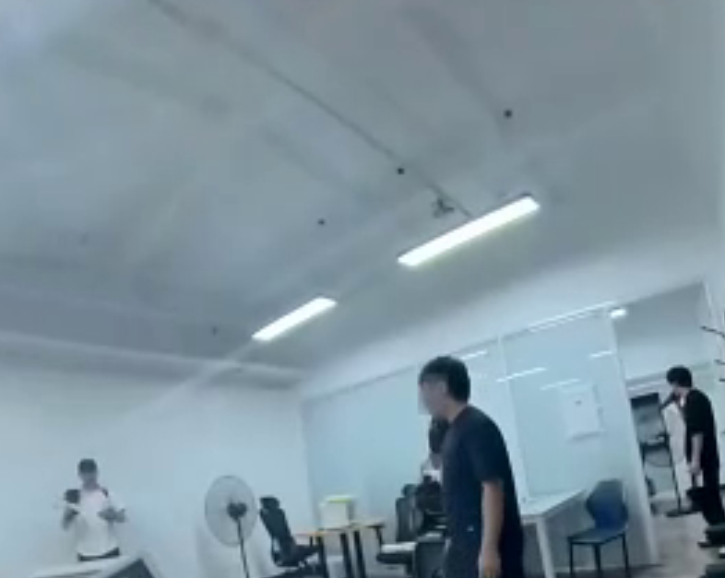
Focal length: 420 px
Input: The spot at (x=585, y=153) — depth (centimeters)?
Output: The spot at (x=585, y=153) sits about 345.6 cm away.
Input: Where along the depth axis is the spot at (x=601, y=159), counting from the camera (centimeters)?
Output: Roughly 348.2 cm.
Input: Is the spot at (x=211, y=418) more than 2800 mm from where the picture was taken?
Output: Yes
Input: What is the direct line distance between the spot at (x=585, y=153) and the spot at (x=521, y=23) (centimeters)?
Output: roughly 142.3 cm
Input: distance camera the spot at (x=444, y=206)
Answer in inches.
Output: About 123.6 in.
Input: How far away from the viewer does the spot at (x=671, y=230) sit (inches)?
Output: I'd say 123.4 in.
